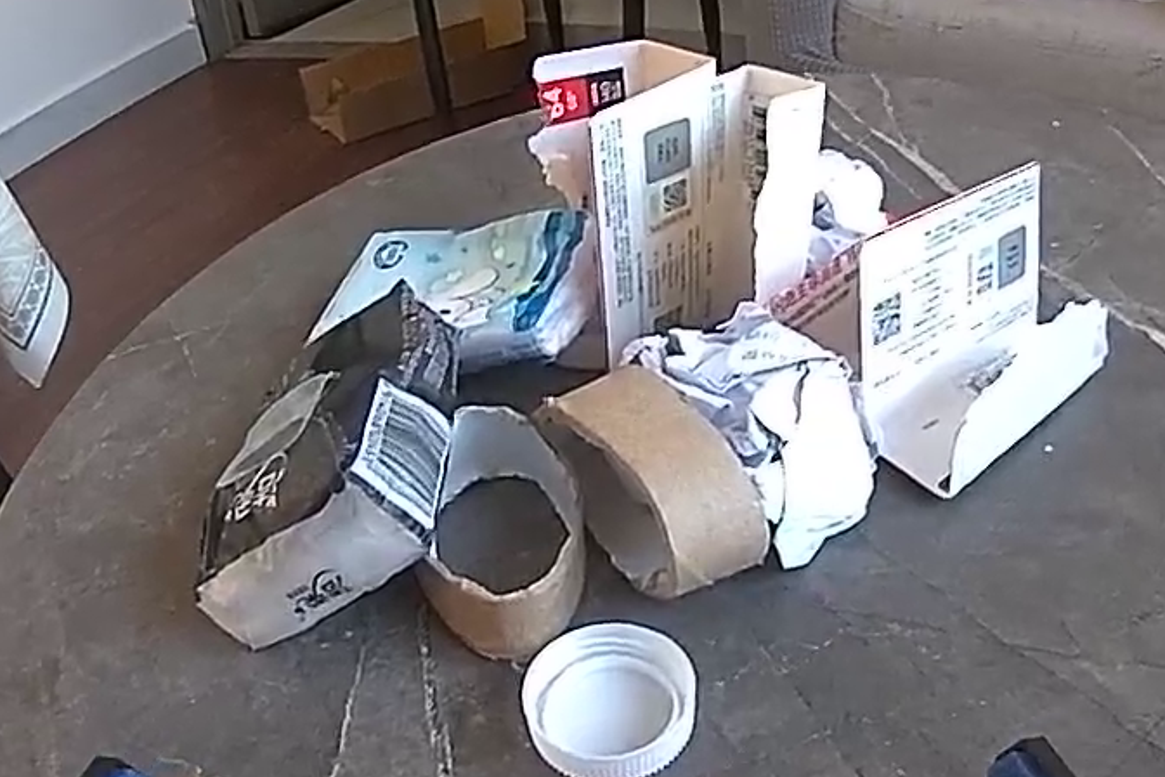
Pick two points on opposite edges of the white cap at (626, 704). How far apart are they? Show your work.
True size: about 3.2 cm
Endpoints: (524, 704), (696, 704)
Size in pixels = 696 - 524 = 172 px
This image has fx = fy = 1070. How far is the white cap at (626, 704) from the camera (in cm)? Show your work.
Distance = focal length * true size / size in pixels = 1070 * 3.2 / 172 = 19.9 cm
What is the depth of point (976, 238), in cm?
23.9
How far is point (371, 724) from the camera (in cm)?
19.9
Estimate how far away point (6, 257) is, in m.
0.690
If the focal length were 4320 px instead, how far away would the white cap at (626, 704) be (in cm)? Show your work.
Distance = focal length * true size / size in pixels = 4320 * 3.2 / 172 = 80.4 cm
